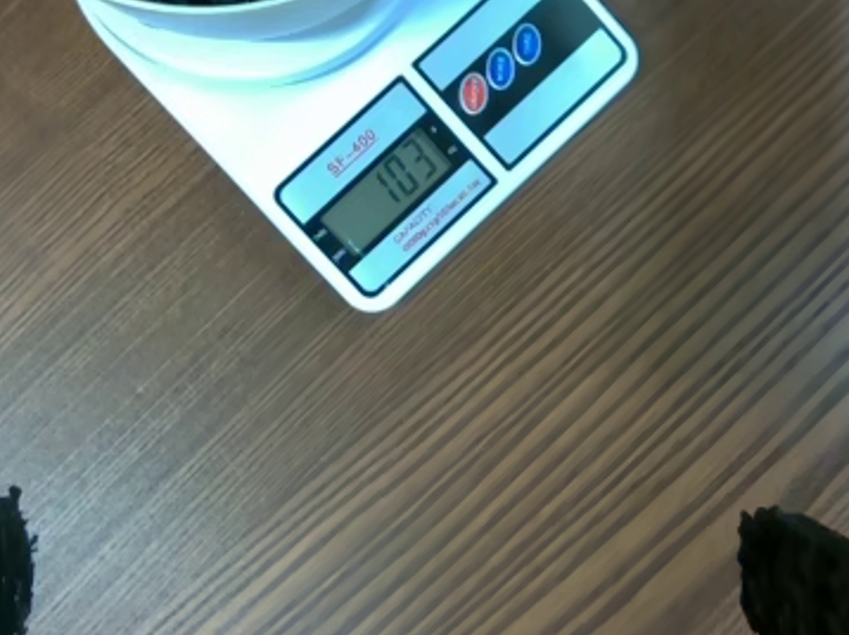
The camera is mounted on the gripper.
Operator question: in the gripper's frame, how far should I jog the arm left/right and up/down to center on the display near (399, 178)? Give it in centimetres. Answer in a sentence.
The sideways and vertical offset from the gripper's axis to the display near (399, 178) is 0.3 cm left and 2.5 cm down.
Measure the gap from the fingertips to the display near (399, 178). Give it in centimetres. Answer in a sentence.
The separation between the fingertips and the display near (399, 178) measures 21.0 cm.
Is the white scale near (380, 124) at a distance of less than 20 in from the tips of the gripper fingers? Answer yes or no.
Yes.
